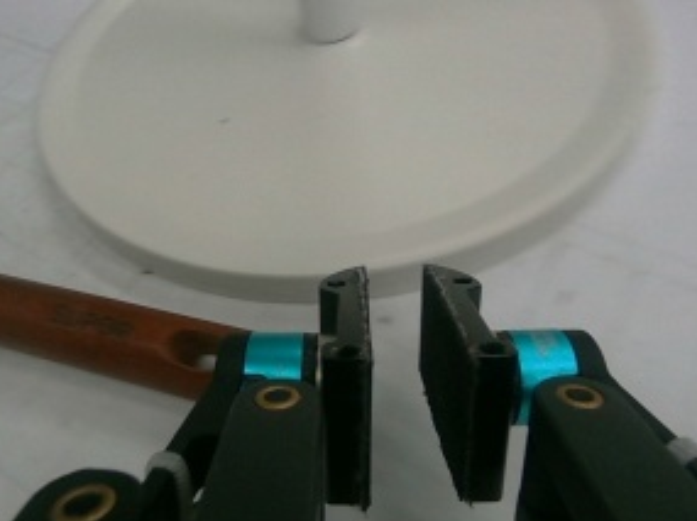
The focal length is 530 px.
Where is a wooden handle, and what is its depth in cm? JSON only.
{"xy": [143, 346], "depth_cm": 11.7}
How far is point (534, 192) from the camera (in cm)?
13.6
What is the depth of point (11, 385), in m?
0.134
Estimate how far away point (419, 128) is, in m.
0.153
